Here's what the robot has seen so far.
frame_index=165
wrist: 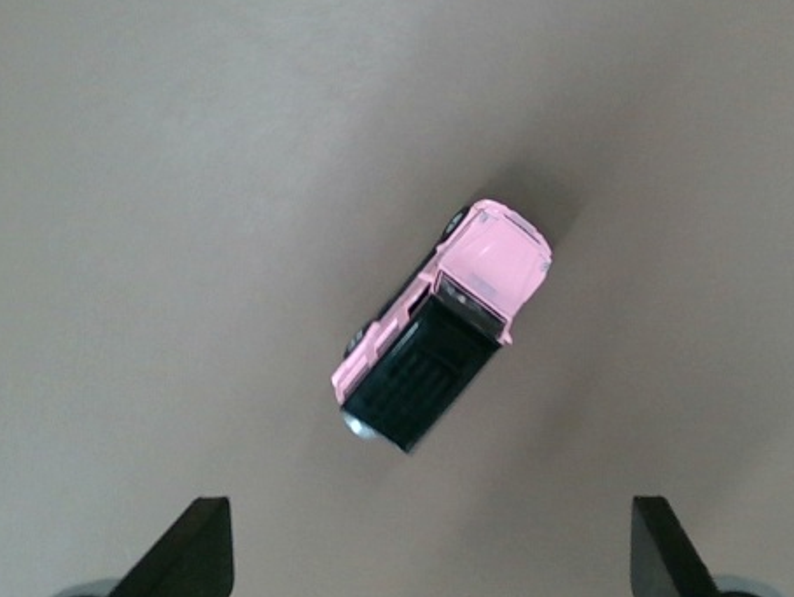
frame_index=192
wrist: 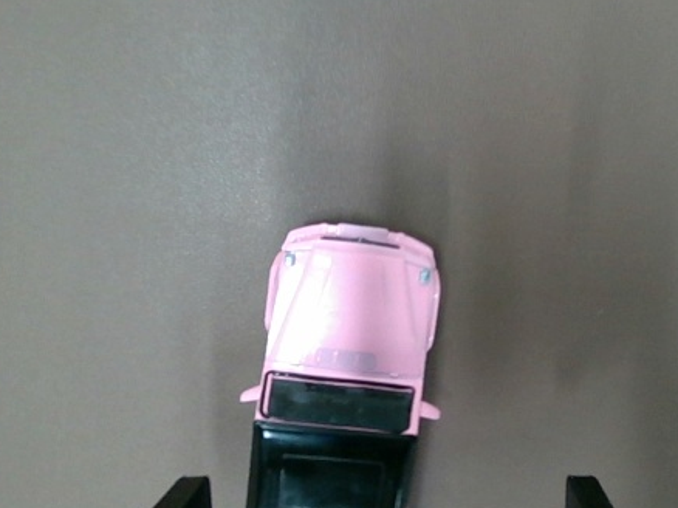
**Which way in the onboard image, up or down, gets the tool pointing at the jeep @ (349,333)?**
up

